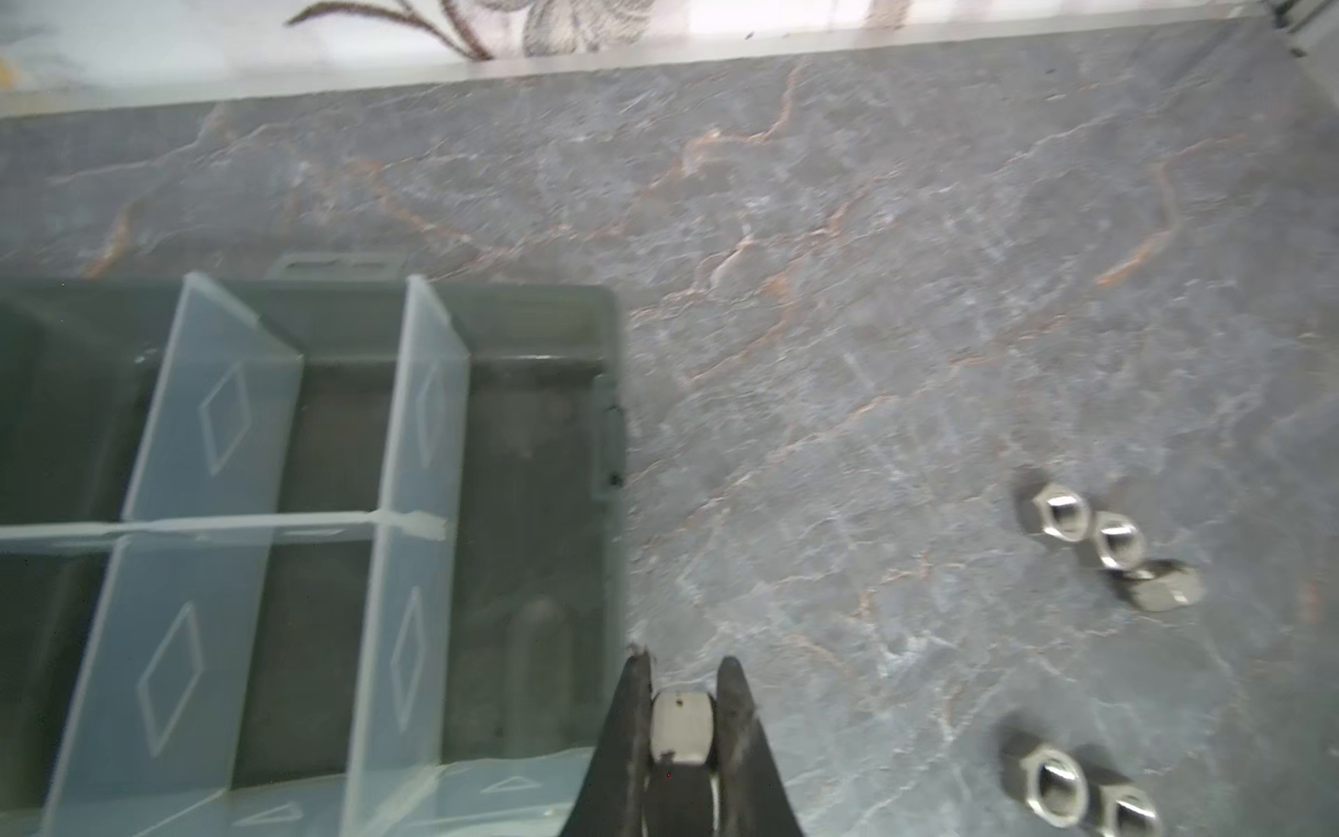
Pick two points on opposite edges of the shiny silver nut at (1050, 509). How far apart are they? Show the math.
Real size ≈ 2.8 cm
Edges: (1025, 503), (1090, 520)
Size in the image = √((1090 - 1025)² + (520 - 503)²) = 67 px
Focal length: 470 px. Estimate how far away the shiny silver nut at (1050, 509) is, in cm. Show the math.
Depth = focal length × real size / size in the image = 470 × 2.8 / 67 = 19.6 cm
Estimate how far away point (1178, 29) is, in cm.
33.1
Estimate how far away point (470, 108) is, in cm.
23.6
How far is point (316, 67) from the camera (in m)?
0.245
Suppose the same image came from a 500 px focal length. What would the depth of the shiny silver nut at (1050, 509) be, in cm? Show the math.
Depth = focal length × real size / size in the image = 500 × 2.8 / 67 = 20.9 cm
